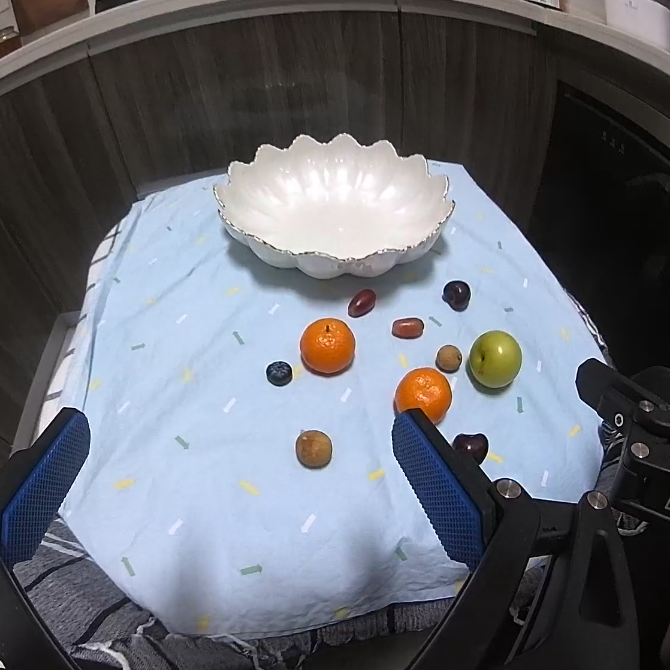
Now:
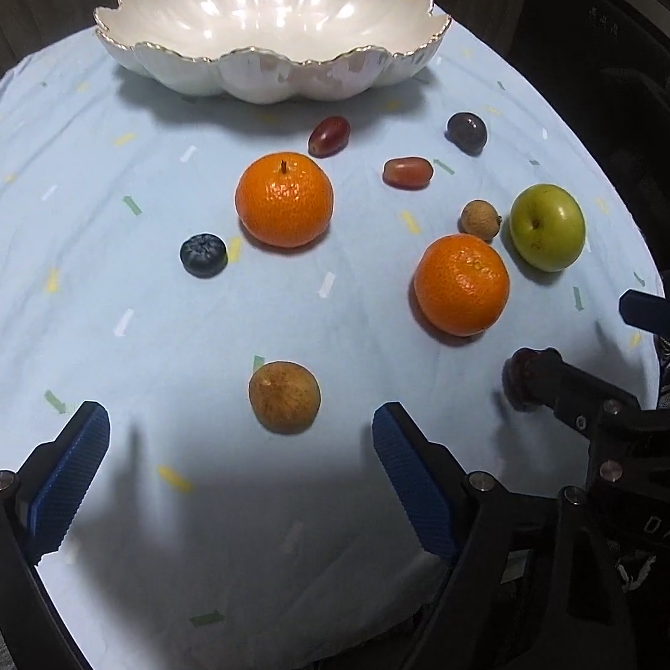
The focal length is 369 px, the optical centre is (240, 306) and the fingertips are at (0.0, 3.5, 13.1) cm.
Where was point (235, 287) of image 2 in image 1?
[295, 393]
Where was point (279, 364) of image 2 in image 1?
[313, 431]
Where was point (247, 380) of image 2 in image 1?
[295, 439]
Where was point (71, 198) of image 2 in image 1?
[197, 325]
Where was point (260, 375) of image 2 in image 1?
[302, 435]
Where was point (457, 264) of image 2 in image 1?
[415, 384]
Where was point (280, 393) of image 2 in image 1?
[311, 443]
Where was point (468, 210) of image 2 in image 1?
[440, 352]
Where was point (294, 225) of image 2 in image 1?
[330, 361]
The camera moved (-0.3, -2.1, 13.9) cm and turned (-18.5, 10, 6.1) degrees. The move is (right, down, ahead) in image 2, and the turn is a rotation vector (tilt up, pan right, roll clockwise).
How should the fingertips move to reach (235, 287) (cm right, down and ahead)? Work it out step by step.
Match in image 1: (295, 393)
Lens distortion: too large to triangulate
Depth ≈ 17.3 cm
Right of the camera = (x − centre x) × depth / focal length = (235 − 240) × 17.3 / 369 = -0.2 cm
Down from the camera = (y − centre y) × depth / focal length = (287 − 306) × 17.3 / 369 = -0.9 cm
Offset = (right, down, depth) − fingertips = (-0.2, -0.9, 17.3) − (0.0, 3.5, 13.1) = (-0.2, -4.4, 4.2) cm
Between the fingers? no
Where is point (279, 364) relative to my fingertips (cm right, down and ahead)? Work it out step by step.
Match in image 1: (313, 431)
Lens distortion: too large to triangulate
Depth ≈ 13.8 cm
Right of the camera = (x − centre x) × depth / focal length = (279 − 240) × 13.8 / 369 = 1.5 cm
Down from the camera = (y − centre y) × depth / focal length = (364 − 306) × 13.8 / 369 = 2.2 cm
Offset = (right, down, depth) − fingertips = (1.5, 2.2, 13.8) − (0.0, 3.5, 13.1) = (1.5, -1.3, 0.7) cm
Between the fingers? maybe
